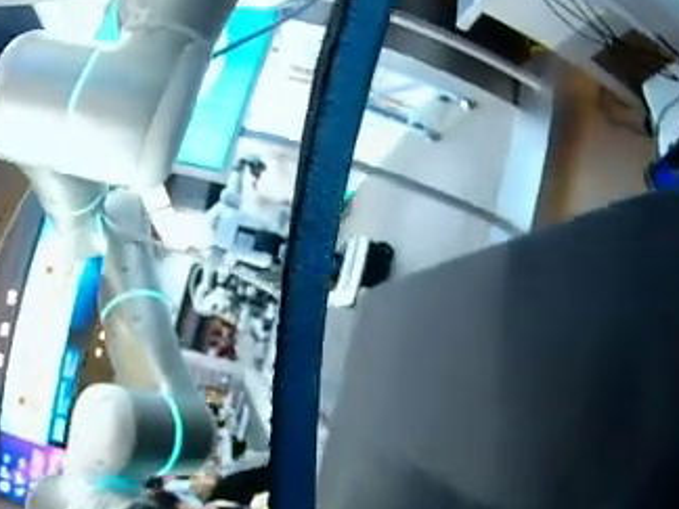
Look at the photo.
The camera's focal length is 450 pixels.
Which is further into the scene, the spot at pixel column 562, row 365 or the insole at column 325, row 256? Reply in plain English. The spot at pixel column 562, row 365 is further.
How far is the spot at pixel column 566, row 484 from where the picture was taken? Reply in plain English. Maybe 29.7 centimeters.
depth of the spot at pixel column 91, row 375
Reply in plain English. Somewhere near 570.6 centimeters.
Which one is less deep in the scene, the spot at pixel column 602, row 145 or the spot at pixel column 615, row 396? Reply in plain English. Closer: the spot at pixel column 615, row 396
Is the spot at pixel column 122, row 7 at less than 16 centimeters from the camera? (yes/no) no
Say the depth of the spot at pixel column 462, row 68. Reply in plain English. It's 188.1 centimeters away.
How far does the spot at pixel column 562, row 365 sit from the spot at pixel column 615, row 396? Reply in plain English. The distance is about 7.6 centimeters.
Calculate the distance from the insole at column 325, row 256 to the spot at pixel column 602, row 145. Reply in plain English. 168.2 centimeters
